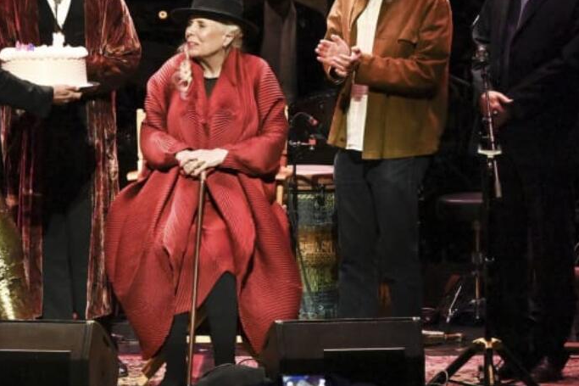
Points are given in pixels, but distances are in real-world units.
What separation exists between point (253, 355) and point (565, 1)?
2.08m

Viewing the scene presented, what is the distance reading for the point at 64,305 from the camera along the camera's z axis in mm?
15785

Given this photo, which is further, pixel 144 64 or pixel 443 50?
pixel 144 64

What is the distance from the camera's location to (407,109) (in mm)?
14735

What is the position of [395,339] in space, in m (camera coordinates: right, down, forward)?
(0.40, 0.55, 12.56)

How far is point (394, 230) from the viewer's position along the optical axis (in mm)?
14767

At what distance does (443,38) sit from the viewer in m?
14.9

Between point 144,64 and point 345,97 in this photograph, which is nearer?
point 345,97

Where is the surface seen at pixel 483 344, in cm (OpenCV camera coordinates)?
(76, 59, 1308)

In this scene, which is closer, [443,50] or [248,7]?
[443,50]

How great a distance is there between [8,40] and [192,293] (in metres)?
2.25

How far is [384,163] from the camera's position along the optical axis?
14.8m

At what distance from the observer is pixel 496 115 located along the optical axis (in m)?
14.6

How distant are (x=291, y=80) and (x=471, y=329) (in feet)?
7.02

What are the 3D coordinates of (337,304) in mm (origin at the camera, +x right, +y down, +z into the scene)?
(245, 564, 16935)

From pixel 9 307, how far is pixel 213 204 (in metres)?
1.02

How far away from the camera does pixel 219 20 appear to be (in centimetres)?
1464

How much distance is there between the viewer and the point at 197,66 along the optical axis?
14.8 metres

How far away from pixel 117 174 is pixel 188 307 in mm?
1794

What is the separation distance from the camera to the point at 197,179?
1448 centimetres

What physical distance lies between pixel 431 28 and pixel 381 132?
0.53 meters
